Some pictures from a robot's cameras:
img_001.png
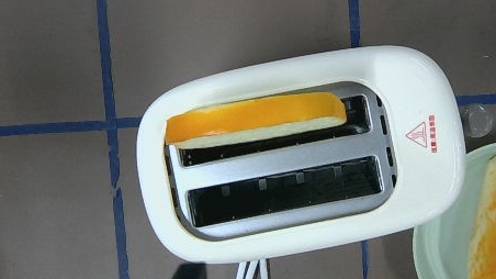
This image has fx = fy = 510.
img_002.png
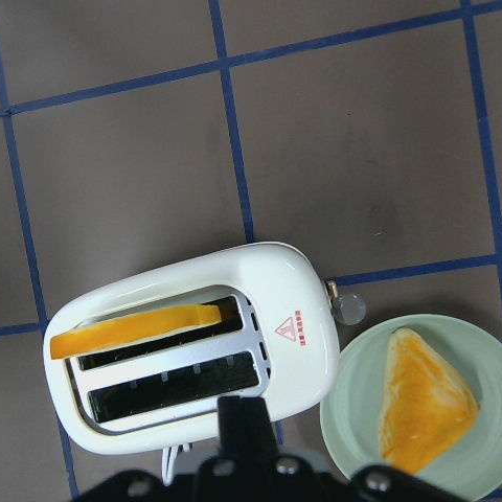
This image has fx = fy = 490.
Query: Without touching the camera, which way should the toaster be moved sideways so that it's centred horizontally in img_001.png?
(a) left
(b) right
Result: a
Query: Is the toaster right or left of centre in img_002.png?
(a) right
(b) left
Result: b
